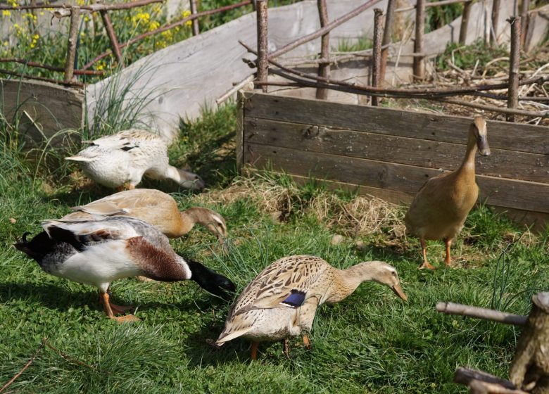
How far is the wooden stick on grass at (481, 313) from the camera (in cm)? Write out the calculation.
Endpoints: (435, 305), (526, 321)
True size ≈ 36.5 cm
Size in pixels = sqrt((526 - 435)^2 + (321 - 305)^2) = 92 px
Focal length ≈ 680 px
Depth = focal length * true size / size in pixels = 680 * 36.5 / 92 = 269.8 cm
